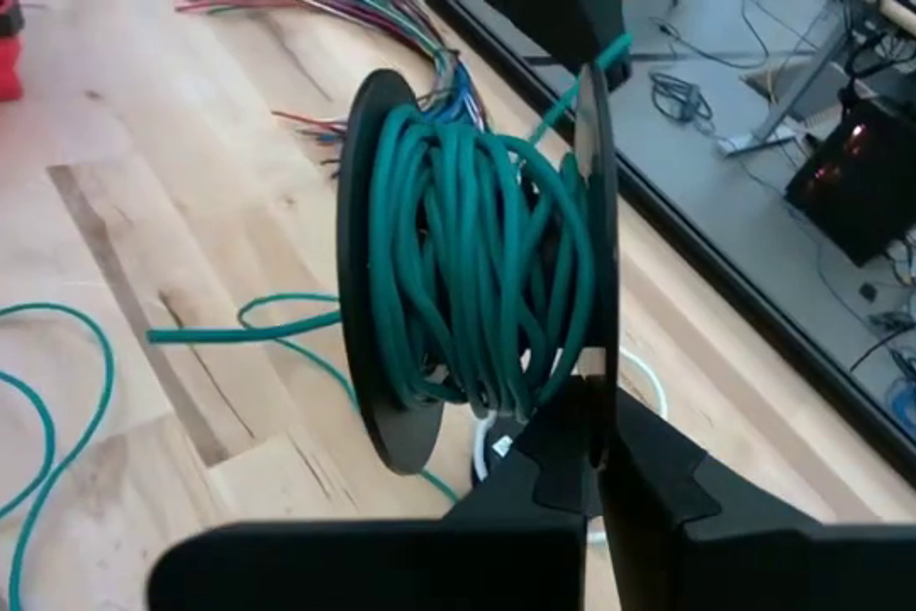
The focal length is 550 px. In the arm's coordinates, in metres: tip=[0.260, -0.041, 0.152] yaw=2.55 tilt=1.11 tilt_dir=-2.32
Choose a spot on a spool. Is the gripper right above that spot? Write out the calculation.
Spool: pixel (404, 430)
Spot straight below the gripper: (441, 606)
Error right in the picture ≈ -0.034 m
Error up in the picture ≈ -0.006 m, ignoring height (the point only appears above the landing spot because of the viewpoint)
Picture right, in the arm's axes = (cos(yaw), sin(yaw)) = (cos(2.55), sin(2.55)) = (-0.830, 0.558)
Picture up, in the arm's axes = (-sin(yaw), cos(yaw)) = (-0.558, -0.830)
Move = error right * picture right + error up * picture up = -0.034 * (-0.830, 0.558) + (-0.006) * (-0.558, -0.830) = (0.032, -0.014) m
Target = tip + move = (0.260, -0.041) + (0.032, -0.014) = (0.292, -0.055) m
Distance to move = sqrt(0.032^2 + (-0.014)^2) = 0.035 m
Lined up (within 0.02 m)? 0.035 >= 0.02, so no
